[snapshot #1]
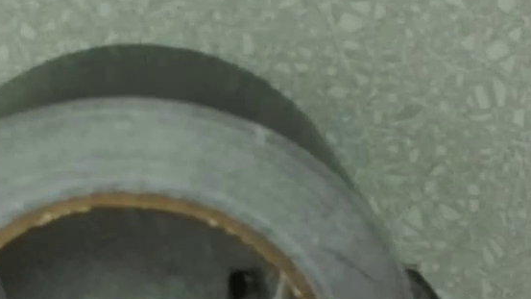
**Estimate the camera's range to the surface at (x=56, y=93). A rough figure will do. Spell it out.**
Twelve centimetres.

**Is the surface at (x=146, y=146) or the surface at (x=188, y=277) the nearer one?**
The surface at (x=146, y=146).

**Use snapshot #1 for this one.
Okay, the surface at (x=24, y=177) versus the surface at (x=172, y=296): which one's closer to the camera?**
The surface at (x=24, y=177).

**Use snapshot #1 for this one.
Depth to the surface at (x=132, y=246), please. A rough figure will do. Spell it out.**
Eighteen centimetres.

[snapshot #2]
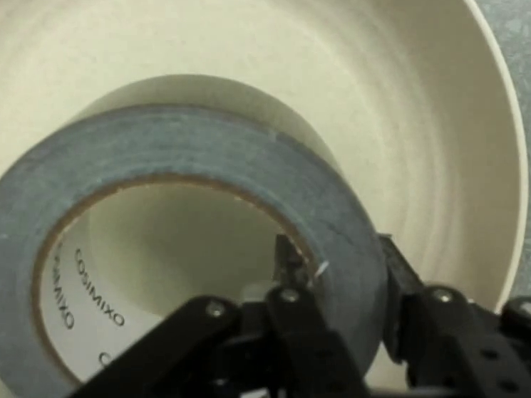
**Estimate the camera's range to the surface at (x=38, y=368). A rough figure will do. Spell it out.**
Fifteen centimetres.

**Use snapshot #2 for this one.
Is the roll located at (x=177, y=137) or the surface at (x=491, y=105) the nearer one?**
The roll located at (x=177, y=137).

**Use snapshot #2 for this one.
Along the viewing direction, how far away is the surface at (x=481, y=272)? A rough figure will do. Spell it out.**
Twenty centimetres.

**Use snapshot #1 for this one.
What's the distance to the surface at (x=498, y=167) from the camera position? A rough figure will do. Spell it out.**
Eighteen centimetres.

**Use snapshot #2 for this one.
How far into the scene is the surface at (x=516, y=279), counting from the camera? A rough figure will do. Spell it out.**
Twenty-two centimetres.

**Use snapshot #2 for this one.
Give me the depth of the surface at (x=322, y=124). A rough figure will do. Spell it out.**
Twenty-one centimetres.

